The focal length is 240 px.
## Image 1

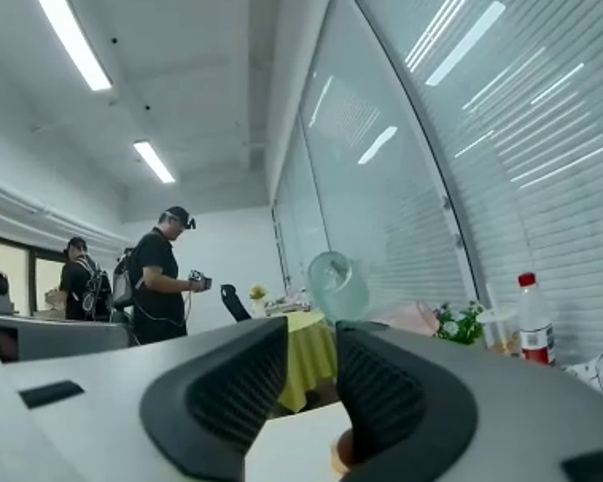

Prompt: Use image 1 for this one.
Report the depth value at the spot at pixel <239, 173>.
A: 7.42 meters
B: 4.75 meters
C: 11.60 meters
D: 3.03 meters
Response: B

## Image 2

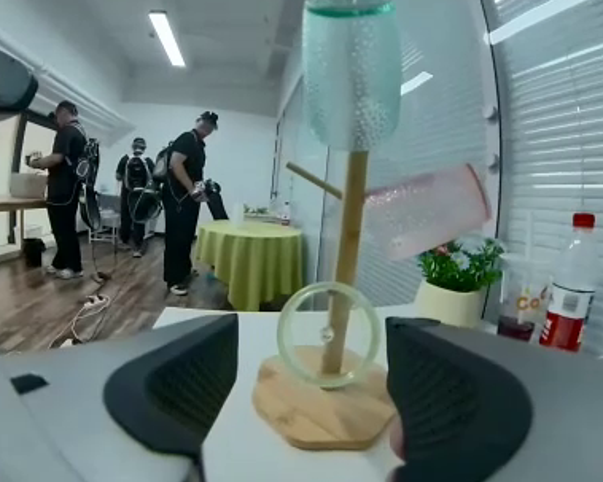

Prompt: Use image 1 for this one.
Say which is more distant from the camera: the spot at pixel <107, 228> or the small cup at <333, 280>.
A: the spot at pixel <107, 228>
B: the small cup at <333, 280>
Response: A

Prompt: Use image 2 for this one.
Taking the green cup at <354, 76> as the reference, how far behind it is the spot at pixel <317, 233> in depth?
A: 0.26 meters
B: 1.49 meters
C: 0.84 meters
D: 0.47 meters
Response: B

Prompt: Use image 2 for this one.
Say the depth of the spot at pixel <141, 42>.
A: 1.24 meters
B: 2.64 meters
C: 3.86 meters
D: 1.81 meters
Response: B

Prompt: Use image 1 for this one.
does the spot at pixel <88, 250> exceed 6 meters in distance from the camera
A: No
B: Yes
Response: A

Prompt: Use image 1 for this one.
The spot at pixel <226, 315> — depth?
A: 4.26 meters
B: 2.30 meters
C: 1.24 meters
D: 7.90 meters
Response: A

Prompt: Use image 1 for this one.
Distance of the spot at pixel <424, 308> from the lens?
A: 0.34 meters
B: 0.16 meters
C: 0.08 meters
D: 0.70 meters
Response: A

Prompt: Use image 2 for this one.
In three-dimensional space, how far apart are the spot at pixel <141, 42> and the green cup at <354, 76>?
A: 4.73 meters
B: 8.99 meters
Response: A

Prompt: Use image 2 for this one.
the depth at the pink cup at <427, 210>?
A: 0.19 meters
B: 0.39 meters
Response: A

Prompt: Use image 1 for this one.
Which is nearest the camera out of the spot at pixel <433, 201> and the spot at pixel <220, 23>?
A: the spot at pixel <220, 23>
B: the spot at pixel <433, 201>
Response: B

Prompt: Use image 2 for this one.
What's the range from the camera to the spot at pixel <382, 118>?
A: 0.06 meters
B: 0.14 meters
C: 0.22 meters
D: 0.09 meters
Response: B

